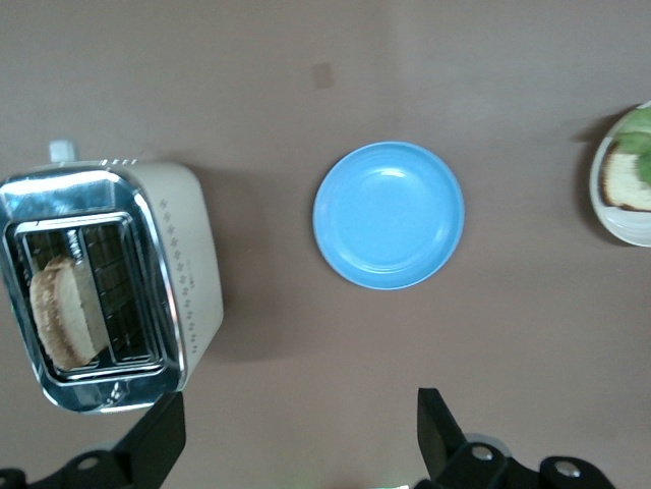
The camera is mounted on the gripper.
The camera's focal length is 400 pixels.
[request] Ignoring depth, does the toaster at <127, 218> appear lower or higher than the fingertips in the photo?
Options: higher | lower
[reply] higher
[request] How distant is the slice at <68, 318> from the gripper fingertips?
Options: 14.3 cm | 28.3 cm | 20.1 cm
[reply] 28.3 cm
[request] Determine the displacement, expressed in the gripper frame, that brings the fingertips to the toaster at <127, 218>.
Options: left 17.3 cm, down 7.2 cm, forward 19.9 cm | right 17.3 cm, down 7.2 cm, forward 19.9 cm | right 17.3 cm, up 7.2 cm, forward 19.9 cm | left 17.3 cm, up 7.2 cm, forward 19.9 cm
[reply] left 17.3 cm, up 7.2 cm, forward 19.9 cm
